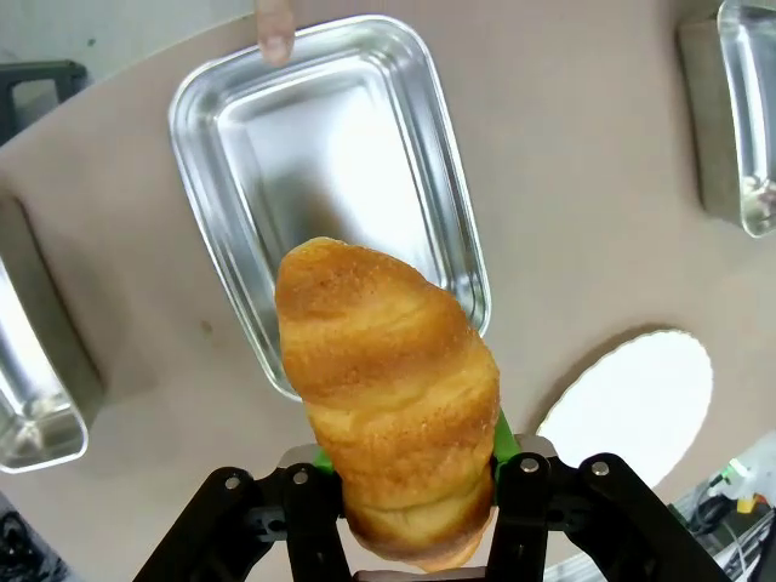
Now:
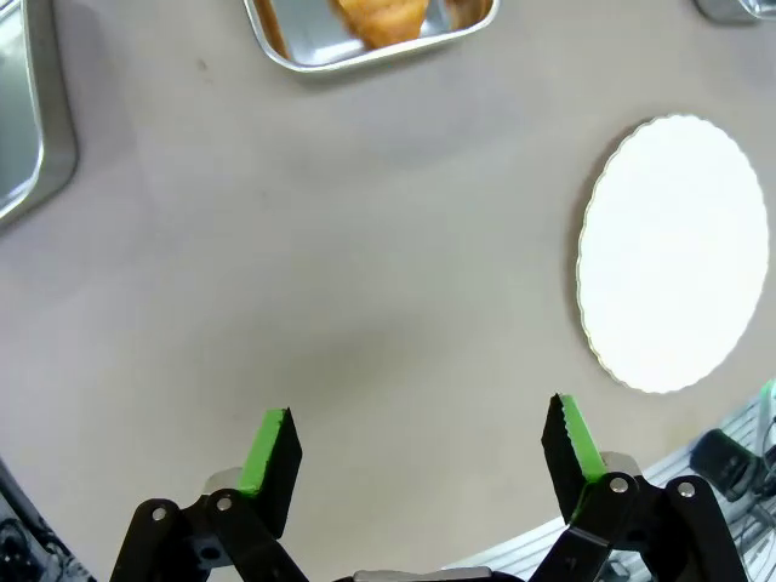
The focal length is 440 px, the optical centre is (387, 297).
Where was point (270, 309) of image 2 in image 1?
hidden
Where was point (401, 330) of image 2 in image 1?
hidden
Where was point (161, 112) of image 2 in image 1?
[172, 361]
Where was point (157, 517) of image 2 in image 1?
on the gripper
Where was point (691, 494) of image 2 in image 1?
on the gripper
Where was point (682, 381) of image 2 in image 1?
hidden
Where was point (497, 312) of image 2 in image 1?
hidden
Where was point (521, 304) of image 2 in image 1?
hidden
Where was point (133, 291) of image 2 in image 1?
[170, 481]
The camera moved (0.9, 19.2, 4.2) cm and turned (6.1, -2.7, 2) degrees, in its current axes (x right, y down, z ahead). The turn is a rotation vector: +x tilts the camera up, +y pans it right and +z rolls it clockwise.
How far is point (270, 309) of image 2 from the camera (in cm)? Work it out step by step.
Same point in image 1: hidden, so can't triangulate
Estimated depth ≈ 27.0 cm
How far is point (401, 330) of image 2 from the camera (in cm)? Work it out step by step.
Same point in image 1: hidden, so can't triangulate
Estimated depth ≈ 28.4 cm
